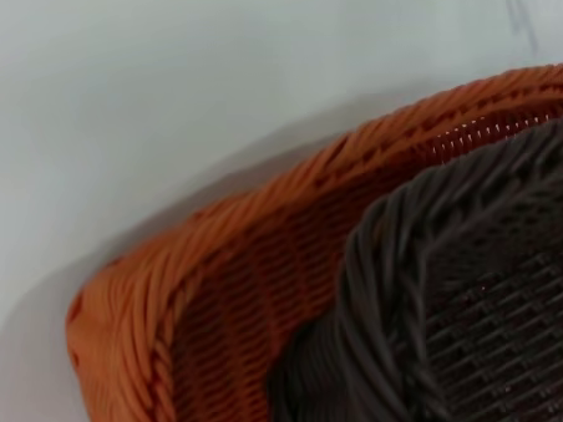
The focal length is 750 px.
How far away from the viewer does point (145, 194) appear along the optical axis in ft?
0.98

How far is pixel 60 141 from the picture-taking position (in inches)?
10.58

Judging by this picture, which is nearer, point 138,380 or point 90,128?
point 138,380

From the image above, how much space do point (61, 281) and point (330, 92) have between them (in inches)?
6.41

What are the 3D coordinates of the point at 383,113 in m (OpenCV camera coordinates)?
(0.054, -0.051, 0.402)

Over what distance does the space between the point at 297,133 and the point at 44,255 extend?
137 millimetres

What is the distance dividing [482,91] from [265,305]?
0.13 meters

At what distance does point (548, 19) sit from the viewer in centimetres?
51.9

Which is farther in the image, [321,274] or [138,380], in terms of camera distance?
[321,274]

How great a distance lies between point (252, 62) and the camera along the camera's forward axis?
32.9 cm

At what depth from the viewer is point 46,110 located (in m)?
0.26

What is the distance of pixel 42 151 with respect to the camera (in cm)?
26.4

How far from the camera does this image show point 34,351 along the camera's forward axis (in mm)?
272

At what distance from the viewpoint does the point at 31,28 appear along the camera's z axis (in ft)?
0.84

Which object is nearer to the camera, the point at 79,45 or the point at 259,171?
the point at 79,45

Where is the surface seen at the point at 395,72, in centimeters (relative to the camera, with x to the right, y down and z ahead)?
(6.0, -7.3, 40.4)

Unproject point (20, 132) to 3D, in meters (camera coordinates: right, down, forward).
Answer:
(-0.088, -0.027, 0.257)

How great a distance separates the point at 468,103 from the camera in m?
0.30

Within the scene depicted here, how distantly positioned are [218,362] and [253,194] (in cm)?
11.1

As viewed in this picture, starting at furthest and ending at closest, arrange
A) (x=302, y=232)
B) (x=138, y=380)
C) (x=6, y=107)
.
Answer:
(x=302, y=232)
(x=6, y=107)
(x=138, y=380)

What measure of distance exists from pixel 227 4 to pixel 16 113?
0.10 meters

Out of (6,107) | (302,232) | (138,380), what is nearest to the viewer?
(138,380)

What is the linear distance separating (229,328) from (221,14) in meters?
0.13
